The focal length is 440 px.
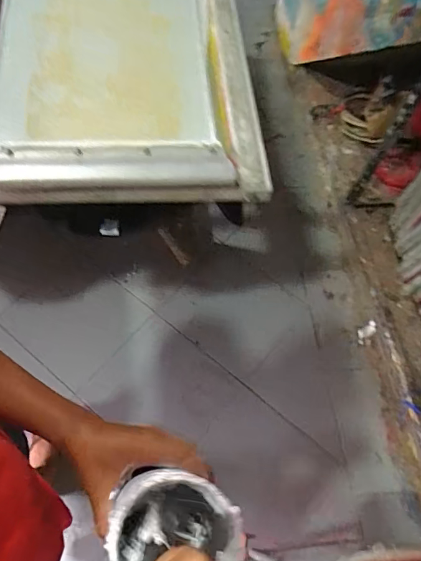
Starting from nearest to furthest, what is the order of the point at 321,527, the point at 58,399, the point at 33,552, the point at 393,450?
1. the point at 33,552
2. the point at 58,399
3. the point at 321,527
4. the point at 393,450

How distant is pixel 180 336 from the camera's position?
5.047 ft

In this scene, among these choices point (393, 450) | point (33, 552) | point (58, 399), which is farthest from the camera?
point (393, 450)

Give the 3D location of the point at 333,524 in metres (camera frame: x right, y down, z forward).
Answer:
(0.362, 0.726, 1.302)

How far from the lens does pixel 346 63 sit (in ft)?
6.085

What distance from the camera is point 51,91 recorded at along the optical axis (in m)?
0.737

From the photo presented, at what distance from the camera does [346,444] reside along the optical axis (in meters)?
1.451

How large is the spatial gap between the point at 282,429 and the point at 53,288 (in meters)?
0.958

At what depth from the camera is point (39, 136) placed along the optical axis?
69.3cm

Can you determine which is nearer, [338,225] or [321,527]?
[321,527]

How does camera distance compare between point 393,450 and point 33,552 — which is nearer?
point 33,552

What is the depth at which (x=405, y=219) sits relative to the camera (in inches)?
63.90

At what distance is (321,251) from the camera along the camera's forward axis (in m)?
1.811

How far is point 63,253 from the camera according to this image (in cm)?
155.7

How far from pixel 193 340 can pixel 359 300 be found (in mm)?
618

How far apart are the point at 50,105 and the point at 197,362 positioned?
996 millimetres

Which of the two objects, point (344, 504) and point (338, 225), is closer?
point (344, 504)

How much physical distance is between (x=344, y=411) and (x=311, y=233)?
0.717 metres

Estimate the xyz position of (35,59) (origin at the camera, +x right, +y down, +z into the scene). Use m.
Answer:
(-0.298, -0.371, 0.754)

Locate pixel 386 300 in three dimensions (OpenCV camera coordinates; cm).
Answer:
(60.3, 7.7, 162.3)

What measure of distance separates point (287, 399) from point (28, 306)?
3.171ft

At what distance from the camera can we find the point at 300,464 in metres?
1.400

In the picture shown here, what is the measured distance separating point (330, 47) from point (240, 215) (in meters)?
0.719
